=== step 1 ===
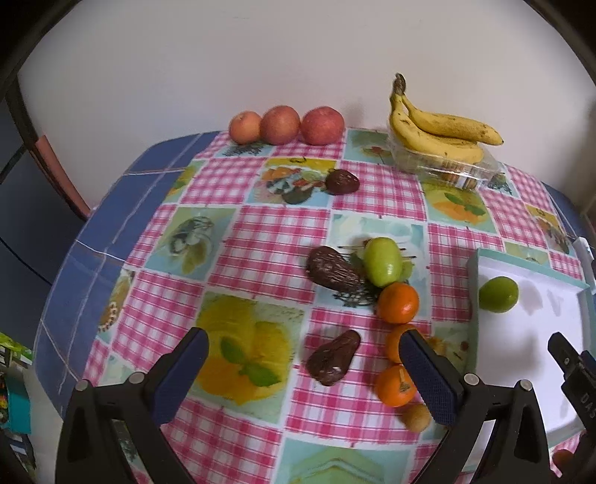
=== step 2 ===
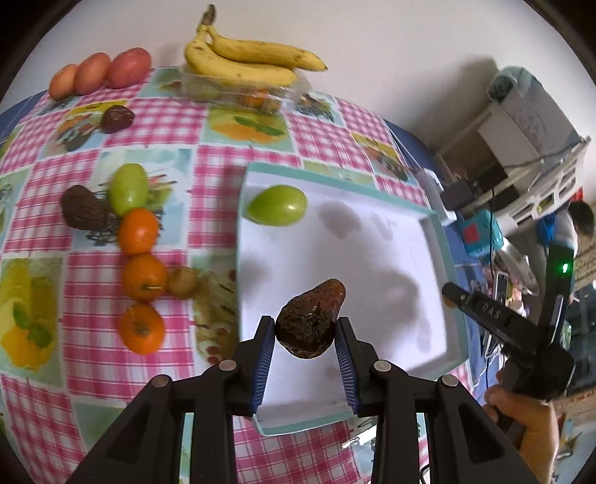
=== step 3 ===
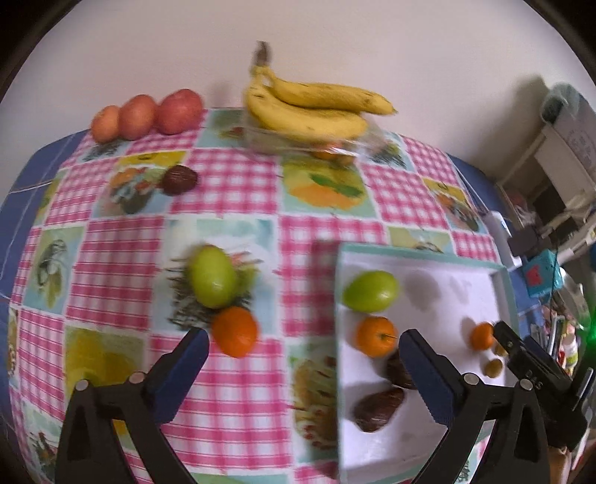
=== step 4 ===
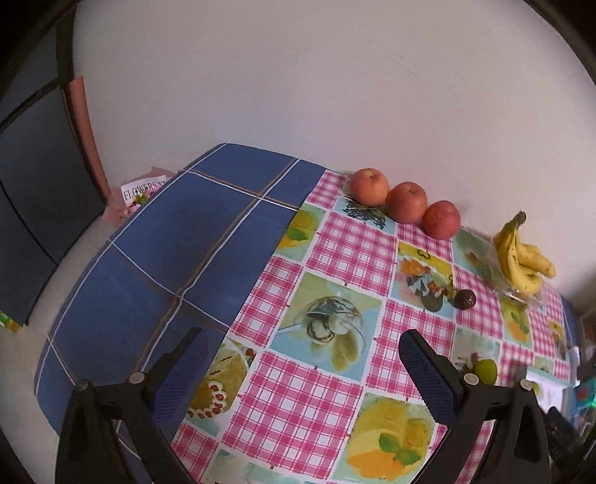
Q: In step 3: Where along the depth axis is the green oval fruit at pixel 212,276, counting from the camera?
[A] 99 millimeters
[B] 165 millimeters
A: [B]
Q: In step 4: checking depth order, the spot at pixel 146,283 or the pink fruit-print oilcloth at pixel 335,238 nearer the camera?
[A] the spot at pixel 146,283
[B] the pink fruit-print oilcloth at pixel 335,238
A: [A]
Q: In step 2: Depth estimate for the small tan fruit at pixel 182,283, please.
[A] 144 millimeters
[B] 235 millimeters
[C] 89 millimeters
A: [A]
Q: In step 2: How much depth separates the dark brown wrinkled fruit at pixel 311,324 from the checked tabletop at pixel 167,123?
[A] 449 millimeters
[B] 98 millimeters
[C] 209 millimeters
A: [B]
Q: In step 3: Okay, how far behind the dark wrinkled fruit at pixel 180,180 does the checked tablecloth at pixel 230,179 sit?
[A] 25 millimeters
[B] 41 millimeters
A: [B]
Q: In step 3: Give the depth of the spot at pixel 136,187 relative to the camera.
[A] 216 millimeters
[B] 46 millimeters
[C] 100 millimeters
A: [A]
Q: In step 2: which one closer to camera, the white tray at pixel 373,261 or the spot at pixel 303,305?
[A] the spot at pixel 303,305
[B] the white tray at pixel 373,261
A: [A]
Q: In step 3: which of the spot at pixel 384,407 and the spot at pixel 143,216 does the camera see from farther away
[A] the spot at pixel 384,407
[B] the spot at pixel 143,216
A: [B]
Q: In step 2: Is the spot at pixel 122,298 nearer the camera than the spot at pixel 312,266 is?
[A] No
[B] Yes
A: [B]
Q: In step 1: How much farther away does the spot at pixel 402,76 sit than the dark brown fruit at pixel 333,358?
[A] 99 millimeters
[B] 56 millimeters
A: [B]
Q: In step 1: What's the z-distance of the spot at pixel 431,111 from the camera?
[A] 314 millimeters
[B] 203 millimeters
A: [A]
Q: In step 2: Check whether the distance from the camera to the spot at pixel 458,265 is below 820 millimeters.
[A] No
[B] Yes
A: [B]
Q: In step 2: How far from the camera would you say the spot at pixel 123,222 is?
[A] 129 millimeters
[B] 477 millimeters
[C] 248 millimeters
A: [A]
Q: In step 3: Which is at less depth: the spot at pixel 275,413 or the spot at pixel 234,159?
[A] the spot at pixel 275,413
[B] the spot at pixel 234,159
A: [A]
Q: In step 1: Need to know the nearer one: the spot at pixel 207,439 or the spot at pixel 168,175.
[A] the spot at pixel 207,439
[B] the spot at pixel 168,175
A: [A]
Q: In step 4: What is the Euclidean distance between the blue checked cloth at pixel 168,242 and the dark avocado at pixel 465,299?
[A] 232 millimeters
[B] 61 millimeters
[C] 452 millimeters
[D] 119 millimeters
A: [C]
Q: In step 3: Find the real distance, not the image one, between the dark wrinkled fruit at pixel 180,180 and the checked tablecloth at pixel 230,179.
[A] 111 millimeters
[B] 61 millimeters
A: [B]
